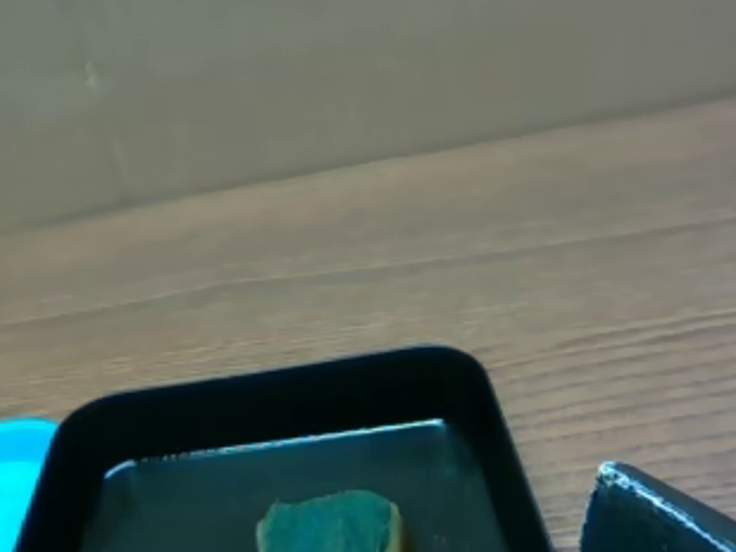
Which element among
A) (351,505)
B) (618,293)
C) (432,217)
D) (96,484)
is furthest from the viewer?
(432,217)

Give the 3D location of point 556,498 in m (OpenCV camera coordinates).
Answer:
(0.070, 0.086, 0.327)

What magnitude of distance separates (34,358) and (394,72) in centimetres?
33.3

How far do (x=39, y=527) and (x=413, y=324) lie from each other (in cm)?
22.0

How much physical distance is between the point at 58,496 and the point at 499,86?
0.44 m

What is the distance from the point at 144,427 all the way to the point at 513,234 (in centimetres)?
26.3

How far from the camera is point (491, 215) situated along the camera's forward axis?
52.4cm

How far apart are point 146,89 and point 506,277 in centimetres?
30.7

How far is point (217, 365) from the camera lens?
426 mm

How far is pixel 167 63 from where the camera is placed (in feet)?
1.86

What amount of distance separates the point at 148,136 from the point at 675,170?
0.38m

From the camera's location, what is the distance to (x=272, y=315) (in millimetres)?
461

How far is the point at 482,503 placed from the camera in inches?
12.64

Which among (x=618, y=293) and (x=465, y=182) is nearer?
(x=618, y=293)

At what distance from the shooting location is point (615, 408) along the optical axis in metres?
0.37

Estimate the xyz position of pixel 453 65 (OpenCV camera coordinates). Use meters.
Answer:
(0.062, -0.158, 0.592)

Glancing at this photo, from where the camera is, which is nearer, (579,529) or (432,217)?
(579,529)

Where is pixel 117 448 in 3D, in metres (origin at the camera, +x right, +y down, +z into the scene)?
(-0.116, 0.081, 0.352)

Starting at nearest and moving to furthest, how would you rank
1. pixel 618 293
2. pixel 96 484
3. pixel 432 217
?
1. pixel 96 484
2. pixel 618 293
3. pixel 432 217

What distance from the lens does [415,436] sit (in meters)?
0.35

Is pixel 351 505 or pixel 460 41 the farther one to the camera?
pixel 460 41

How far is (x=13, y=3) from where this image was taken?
1.725 feet

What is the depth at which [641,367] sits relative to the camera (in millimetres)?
386
